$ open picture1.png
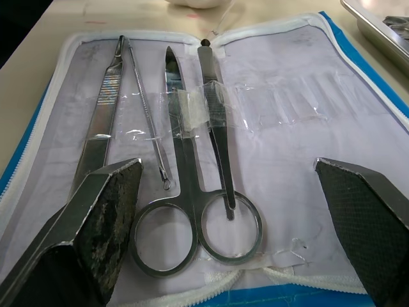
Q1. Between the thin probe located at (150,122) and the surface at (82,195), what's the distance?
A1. ~58 mm

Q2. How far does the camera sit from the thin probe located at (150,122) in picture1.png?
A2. That's 116 mm.

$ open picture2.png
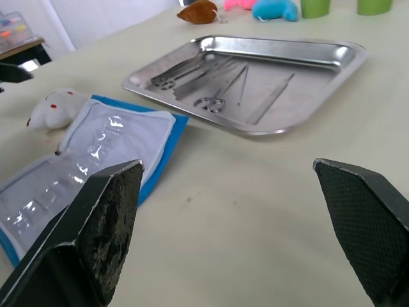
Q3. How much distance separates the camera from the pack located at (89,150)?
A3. Estimated at 280 mm.

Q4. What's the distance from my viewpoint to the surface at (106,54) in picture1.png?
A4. About 148 mm.

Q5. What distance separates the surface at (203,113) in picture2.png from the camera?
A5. 277 mm, roughly.

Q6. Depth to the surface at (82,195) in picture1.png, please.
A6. 64 mm or so.

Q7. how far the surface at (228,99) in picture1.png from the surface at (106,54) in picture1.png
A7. Around 80 mm, point to point.

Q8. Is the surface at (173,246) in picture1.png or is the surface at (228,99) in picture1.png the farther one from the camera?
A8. The surface at (228,99) in picture1.png.

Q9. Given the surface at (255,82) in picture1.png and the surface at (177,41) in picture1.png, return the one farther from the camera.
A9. It's the surface at (177,41) in picture1.png.

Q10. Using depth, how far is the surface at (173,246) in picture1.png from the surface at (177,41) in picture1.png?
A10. I'd say 126 mm.

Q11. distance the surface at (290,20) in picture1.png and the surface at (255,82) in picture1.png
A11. 73 mm or so.

